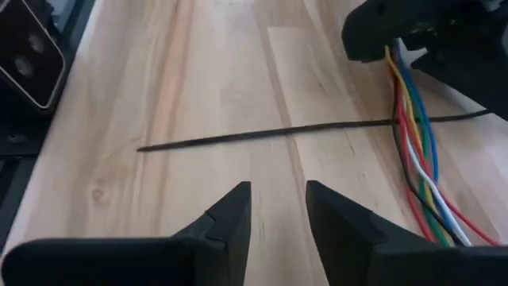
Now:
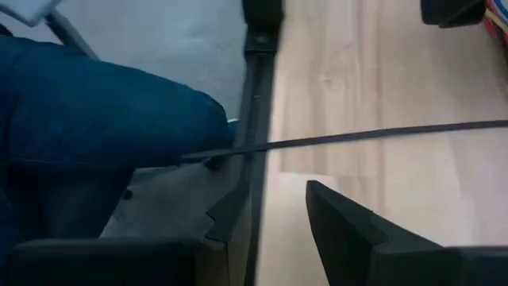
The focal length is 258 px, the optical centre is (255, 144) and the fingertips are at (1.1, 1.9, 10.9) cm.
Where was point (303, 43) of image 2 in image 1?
[78, 138]
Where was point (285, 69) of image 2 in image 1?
[44, 173]
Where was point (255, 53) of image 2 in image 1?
[8, 157]
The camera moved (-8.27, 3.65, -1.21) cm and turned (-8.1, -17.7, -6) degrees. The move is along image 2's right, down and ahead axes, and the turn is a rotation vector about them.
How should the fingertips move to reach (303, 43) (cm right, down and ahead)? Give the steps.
Same point in image 1: (78, 138)
Lens distortion: small
With the camera's turn undone = (78, 138) rotated by (8.1, 17.7, 6) degrees = (179, 92)
Disparity in x = 179 - 303 = -124 px
Pixels from centre = 179 - 255 = -76 px
Depth = (focal length * move right - pixels from centre * move ahead) / disparity = (258 * (-8.27) - (-76) * (-1.21)) / (-124) = (-2133.66 - 91.96) / (-124) = -2225.62 / (-124) = 17.9 cm
Right of the camera = (x - centre x) * depth / focal length = (303 - 255) * 17.9 / 258 = 3.3 cm
Down from the camera = (y - centre y) * depth / focal length = (43 - 144) * 17.9 / 258 = -7.0 cm
From the fingertips = (right, down, depth) - fingertips = (3.3, -7.0, 17.9) - (1.1, 1.9, 10.9) = (2.2, -8.9, 7.0) cm
Is that point where the fingertips would close? no
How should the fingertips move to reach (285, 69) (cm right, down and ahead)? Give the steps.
Same point in image 1: (44, 173)
Lens distortion: small
With the camera's turn undone = (44, 173) rotated by (8.1, 17.7, 6) degrees = (153, 120)
Disparity in x = 153 - 285 = -132 px
Pixels from centre = 153 - 255 = -102 px
Depth = (focal length * move right - pixels from centre * move ahead) / disparity = (258 * (-8.27) - (-102) * (-1.21)) / (-132) = (-2133.66 - 123.42) / (-132) = -2257.08 / (-132) = 17.1 cm
Right of the camera = (x - centre x) * depth / focal length = (285 - 255) * 17.1 / 258 = 2.0 cm
Down from the camera = (y - centre y) * depth / focal length = (69 - 144) * 17.1 / 258 = -5.0 cm
From the fingertips = (right, down, depth) - fingertips = (2.0, -5.0, 17.1) - (1.1, 1.9, 10.9) = (0.9, -6.9, 6.2) cm
Is that point where the fingertips would close? no
